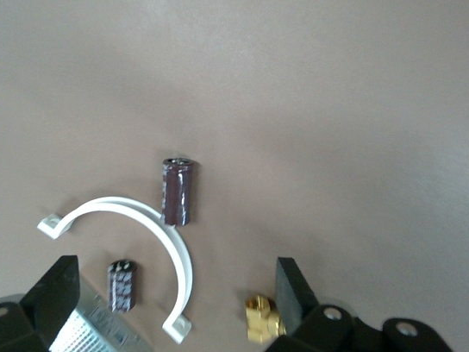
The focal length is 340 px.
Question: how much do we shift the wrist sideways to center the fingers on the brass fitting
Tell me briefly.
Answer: 7.5 cm right to line up with the brass fitting.

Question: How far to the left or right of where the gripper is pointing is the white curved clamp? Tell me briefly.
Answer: Around 1.2 cm left.

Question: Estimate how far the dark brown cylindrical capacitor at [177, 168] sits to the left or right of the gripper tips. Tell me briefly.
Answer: 1.0 cm left, approximately.

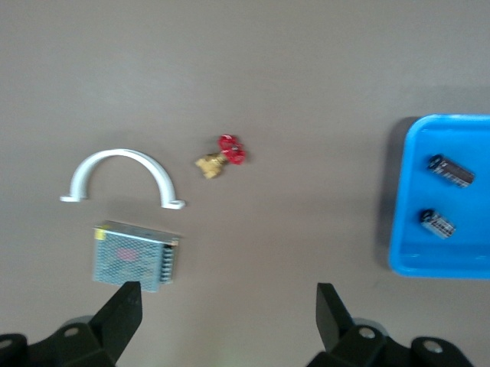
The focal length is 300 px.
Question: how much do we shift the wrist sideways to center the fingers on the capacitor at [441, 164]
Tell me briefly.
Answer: 30.4 cm right to line up with the capacitor at [441, 164].

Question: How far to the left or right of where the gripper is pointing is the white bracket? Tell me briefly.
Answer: Around 26.0 cm left.

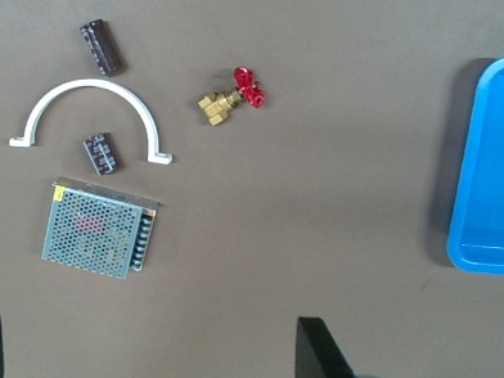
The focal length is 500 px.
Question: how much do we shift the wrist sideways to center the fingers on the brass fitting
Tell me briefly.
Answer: 5.4 cm right to line up with the brass fitting.

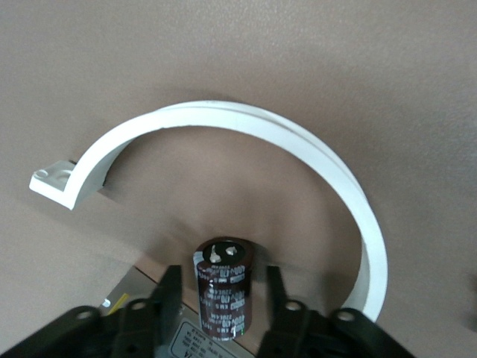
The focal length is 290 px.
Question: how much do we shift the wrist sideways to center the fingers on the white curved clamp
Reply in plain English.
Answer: 7.3 cm left to line up with the white curved clamp.

